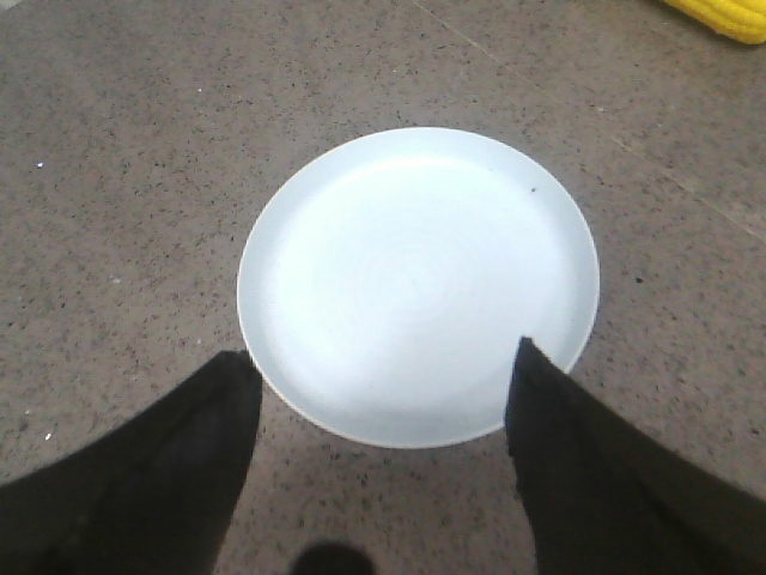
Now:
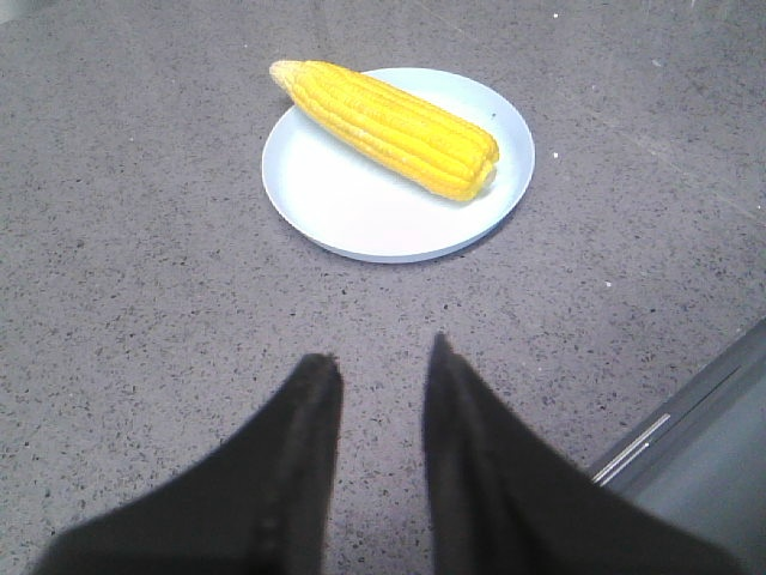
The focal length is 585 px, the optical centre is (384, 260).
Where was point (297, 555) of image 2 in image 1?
on the gripper
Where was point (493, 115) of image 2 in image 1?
[533, 190]
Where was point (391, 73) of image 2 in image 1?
[392, 135]
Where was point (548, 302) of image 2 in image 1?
hidden
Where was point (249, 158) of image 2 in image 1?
[221, 273]
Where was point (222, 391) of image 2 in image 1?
out of view
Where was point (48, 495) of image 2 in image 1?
out of view
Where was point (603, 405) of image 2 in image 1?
out of view
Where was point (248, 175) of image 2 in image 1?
[222, 301]
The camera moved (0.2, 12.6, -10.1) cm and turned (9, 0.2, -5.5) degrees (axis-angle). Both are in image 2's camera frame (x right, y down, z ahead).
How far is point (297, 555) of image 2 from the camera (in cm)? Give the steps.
In image 1: it moves with the camera, so can't triangulate
Depth ≈ 7.6 cm
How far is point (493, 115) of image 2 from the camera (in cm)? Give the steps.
In image 1: (533, 190)
Lens distortion: small
With the camera's turn undone = (533, 190) rotated by (-9, -0.2, 5.5) degrees = (532, 297)
Parallax in y = 297 - 115 = 182 px
Pixels from centre = 297 - 260 = 37 px
Depth = (focal length · move down - pixels from centre · move ahead) / parallax = (585 · 12.6 - 37 · (-10.1)) / 182 = (7371 - (-373.7)) / 182 = 7744.7 / 182 = 42.6 cm
